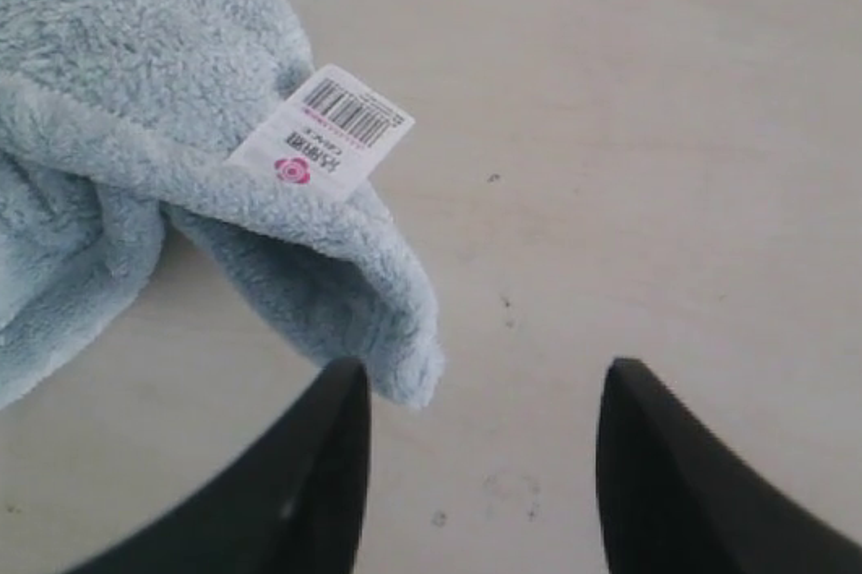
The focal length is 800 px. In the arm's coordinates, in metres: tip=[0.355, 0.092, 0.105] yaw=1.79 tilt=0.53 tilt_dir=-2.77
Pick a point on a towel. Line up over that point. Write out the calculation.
Towel: pixel (140, 44)
Spot straight below the gripper: (515, 383)
Error right in the image ≈ -0.092 m
Error up in the image ≈ 0.083 m
Image right, in the arm's axes = (cos(yaw), sin(yaw)) = (cos(1.79), sin(1.79)) = (-0.217, 0.976)
Image up, in the arm's axes = (-sin(yaw), cos(yaw)) = (-0.976, -0.217)
Move = error right · image right + error up · image up = -0.092 · (-0.217, 0.976) + 0.083 · (-0.976, -0.217) = (-0.061, -0.108) m
New position = tip + move = (0.355, 0.092) + (-0.061, -0.108) = (0.294, -0.016) m
Distance to move = √((-0.061)² + (-0.108)²) = 0.124 m
Lined up to begin with (within 0.02 m)? 0.124 ≥ 0.02, so no
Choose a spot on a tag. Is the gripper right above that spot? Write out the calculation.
Tag: pixel (335, 132)
Spot straight below the gripper: (515, 383)
Error right in the image ≈ -0.046 m
Error up in the image ≈ 0.065 m
Image right, in the arm's axes = (cos(yaw), sin(yaw)) = (cos(1.79), sin(1.79)) = (-0.217, 0.976)
Image up, in the arm's axes = (-sin(yaw), cos(yaw)) = (-0.976, -0.217)
Move = error right · image right + error up · image up = -0.046 · (-0.217, 0.976) + 0.065 · (-0.976, -0.217) = (-0.053, -0.059) m
New position = tip + move = (0.355, 0.092) + (-0.053, -0.059) = (0.302, 0.033) m
Distance to move = √((-0.053)² + (-0.059)²) = 0.079 m
Lined up (within 0.02 m)? 0.079 ≥ 0.02, so no
